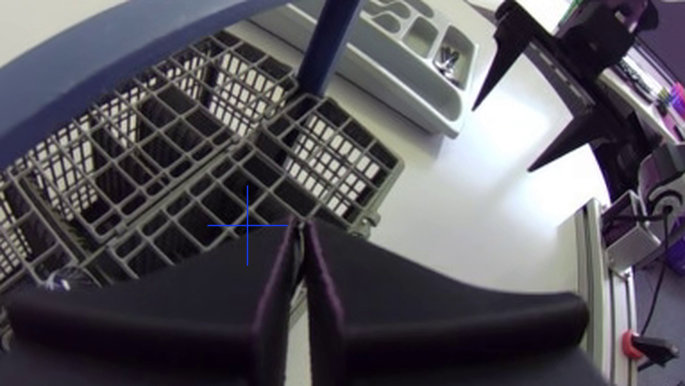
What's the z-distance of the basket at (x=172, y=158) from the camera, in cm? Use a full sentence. The image puts the basket at (x=172, y=158) at a depth of 17.6 cm.
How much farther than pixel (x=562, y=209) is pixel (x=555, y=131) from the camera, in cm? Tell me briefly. Depth-wise, pixel (x=555, y=131) exceeds pixel (x=562, y=209) by 13.4 cm.
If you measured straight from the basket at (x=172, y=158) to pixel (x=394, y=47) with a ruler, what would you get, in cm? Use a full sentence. The distance separating the basket at (x=172, y=158) and pixel (x=394, y=47) is roughly 37.8 cm.
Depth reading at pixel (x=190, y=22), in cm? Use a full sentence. Relative to the camera, pixel (x=190, y=22) sits at a depth of 8.1 cm.
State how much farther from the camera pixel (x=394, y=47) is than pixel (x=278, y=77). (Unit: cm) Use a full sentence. How much farther pixel (x=394, y=47) is than pixel (x=278, y=77) from the camera: 25.3 cm.
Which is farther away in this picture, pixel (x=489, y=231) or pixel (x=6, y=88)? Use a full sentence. Out of pixel (x=489, y=231) and pixel (x=6, y=88), the one further from the camera is pixel (x=489, y=231).
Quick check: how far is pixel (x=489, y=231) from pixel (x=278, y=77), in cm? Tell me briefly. The distance separating pixel (x=489, y=231) and pixel (x=278, y=77) is roughly 29.5 cm.
